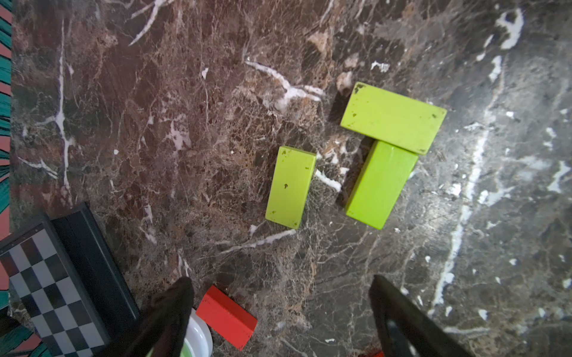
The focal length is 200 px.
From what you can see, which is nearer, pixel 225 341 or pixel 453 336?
pixel 453 336

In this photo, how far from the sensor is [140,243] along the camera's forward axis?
236 mm

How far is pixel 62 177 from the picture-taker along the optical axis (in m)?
0.252

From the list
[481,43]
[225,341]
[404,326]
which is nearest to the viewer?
[404,326]

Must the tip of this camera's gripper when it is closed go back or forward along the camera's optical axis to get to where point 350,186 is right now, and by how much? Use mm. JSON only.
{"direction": "forward", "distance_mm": 70}

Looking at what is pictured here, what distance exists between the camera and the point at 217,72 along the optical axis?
0.582 ft

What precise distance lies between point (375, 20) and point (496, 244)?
0.575 feet

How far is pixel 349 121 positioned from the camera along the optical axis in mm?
143

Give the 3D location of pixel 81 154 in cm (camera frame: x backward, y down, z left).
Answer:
(-23.6, -2.1, 23.6)

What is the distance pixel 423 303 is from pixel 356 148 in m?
0.134

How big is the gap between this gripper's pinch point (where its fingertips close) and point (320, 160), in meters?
0.100

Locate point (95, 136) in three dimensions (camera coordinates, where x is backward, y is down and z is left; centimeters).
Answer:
(-22.6, -4.0, 20.9)

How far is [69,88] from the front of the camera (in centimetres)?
22.4

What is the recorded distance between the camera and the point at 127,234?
0.785 ft

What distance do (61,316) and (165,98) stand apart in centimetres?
27.2

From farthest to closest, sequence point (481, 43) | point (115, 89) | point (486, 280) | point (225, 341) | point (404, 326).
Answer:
point (225, 341) > point (115, 89) > point (486, 280) > point (481, 43) > point (404, 326)

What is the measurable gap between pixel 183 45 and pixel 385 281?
0.223 metres

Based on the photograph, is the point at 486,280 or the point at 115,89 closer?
the point at 486,280

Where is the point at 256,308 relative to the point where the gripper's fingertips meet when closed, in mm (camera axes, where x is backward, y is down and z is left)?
(-114, 82, 26)

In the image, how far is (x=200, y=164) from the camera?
197 millimetres

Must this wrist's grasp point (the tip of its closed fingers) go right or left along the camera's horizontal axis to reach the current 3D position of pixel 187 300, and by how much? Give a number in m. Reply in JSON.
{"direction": "left", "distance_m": 0.042}

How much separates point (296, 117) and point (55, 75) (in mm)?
282

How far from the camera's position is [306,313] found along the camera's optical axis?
0.641 ft

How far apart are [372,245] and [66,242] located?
32.5 centimetres

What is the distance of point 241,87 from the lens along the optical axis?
0.572 ft

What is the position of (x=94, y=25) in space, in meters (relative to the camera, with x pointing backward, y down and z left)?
(-0.202, -0.140, 0.189)

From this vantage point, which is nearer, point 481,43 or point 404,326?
point 404,326
